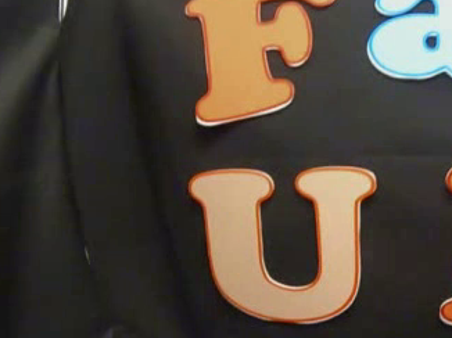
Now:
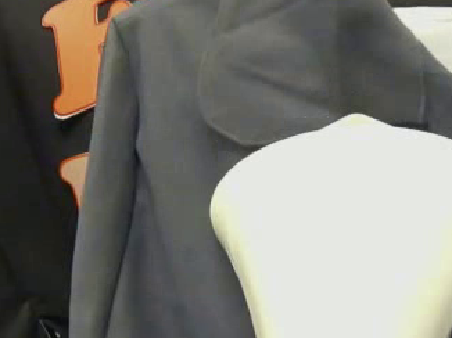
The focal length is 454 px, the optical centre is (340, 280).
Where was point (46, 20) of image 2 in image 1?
[191, 8]
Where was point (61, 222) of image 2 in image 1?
[163, 243]
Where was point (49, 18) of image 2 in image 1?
[195, 7]
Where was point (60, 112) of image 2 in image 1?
[205, 117]
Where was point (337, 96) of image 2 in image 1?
out of view
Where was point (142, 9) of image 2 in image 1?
out of view
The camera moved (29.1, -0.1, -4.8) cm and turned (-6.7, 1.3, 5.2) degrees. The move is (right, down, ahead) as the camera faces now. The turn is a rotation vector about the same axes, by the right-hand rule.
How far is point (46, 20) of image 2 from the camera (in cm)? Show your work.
Same point in image 1: (191, 8)
Lens distortion: too large to triangulate
Estimated depth ≈ 71.0 cm
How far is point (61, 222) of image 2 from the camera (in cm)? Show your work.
Same point in image 1: (163, 243)
Lens distortion: too large to triangulate
Estimated depth ≈ 94.6 cm
